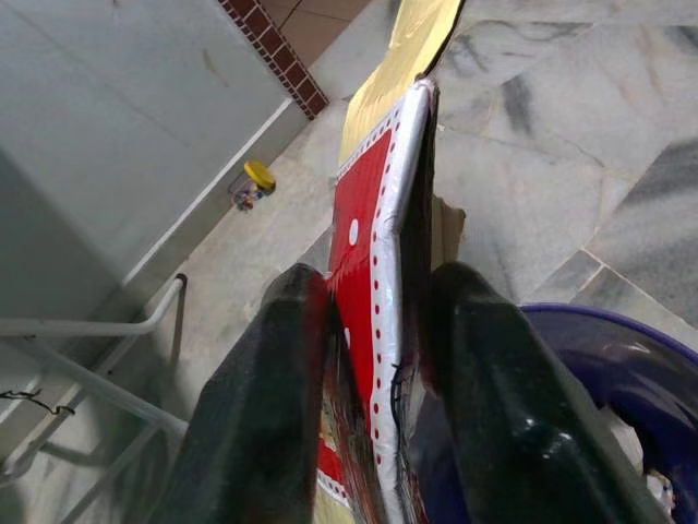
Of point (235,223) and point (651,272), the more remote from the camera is point (235,223).
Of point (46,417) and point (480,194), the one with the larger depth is point (46,417).
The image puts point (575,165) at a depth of 0.76 metres.
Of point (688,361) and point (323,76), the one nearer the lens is point (688,361).
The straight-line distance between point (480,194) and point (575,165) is 0.17 metres.
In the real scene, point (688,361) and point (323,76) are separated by 1.12 metres, point to point.
